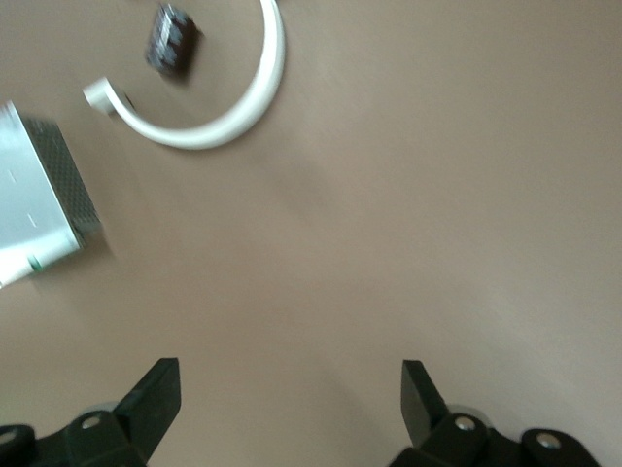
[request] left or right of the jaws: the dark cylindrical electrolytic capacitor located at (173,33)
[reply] Left!
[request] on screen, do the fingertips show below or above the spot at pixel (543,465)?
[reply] Above
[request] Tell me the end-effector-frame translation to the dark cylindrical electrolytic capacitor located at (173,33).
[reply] 10.4 centimetres to the left, 21.5 centimetres up, 15.8 centimetres forward
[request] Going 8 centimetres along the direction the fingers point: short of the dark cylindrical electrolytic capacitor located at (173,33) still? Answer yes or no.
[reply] yes
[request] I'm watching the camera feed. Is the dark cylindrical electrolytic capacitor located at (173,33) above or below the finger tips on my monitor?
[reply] Above
